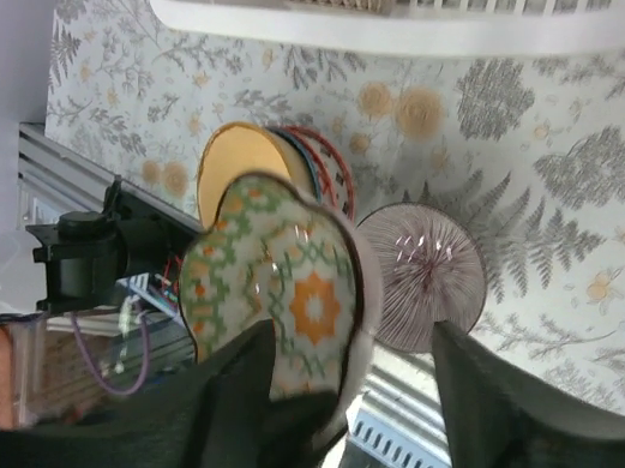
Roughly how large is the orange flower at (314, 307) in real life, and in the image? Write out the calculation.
Physical size ≈ 2.1 cm
Edge pixels: (307, 278), (322, 337)
Size in pixels = √((322 - 307)² + (337 - 278)²) = 61 px
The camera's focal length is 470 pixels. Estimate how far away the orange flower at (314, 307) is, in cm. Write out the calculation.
Distance = focal length · physical size / size in pixels = 470 · 2.1 / 61 = 16.2 cm
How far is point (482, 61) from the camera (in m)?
0.351
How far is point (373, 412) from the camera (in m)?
0.451
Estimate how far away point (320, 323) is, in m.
0.159
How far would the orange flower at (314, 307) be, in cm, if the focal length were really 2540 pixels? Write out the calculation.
Distance = focal length · physical size / size in pixels = 2540 · 2.1 / 61 = 87.4 cm
